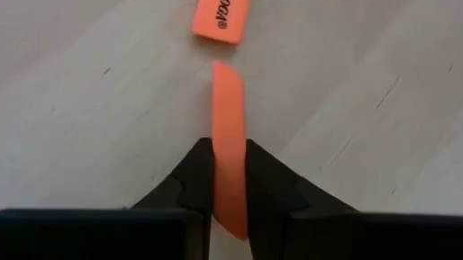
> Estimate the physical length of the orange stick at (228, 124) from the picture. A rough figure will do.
About 6 cm.
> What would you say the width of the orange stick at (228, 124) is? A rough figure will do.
About 1 cm.
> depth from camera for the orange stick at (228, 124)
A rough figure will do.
About 10 cm.
